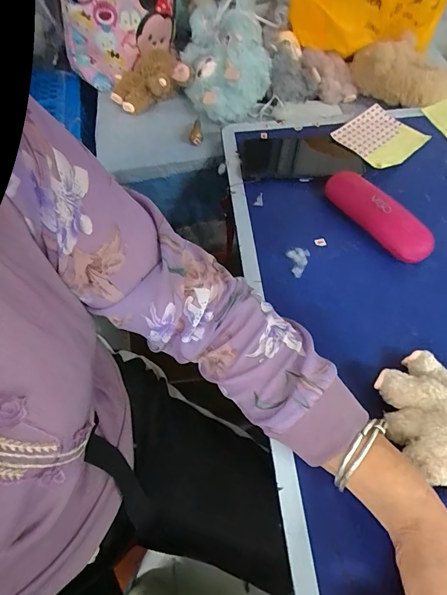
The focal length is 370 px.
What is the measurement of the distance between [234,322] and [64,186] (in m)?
0.174

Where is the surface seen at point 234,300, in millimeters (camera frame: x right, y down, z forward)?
(10, 3, 333)

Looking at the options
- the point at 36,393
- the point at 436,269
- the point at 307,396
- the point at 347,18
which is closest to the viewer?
the point at 36,393

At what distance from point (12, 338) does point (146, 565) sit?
71.4 centimetres

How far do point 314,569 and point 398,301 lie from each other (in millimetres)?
271

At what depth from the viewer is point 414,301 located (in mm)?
406

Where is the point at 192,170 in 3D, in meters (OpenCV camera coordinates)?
(-0.048, -0.200, 0.582)

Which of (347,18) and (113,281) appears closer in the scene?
(113,281)

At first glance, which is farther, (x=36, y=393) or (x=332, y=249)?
(x=332, y=249)

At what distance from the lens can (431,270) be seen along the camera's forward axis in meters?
0.422

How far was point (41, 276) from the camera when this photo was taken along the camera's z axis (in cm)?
24.1

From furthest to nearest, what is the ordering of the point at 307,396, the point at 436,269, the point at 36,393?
the point at 436,269 > the point at 307,396 > the point at 36,393

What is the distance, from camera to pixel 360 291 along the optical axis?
42.1 centimetres

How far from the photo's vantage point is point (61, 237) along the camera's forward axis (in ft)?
0.753

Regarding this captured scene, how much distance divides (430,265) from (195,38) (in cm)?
54.9

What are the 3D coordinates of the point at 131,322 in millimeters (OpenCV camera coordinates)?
(-78, 21, 315)

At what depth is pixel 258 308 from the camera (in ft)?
1.091

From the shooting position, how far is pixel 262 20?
1.930 feet

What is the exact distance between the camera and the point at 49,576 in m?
0.359

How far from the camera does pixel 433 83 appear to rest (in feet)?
1.901

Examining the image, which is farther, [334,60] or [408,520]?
[334,60]

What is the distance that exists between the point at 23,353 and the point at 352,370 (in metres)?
0.302

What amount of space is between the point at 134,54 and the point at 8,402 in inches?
23.38
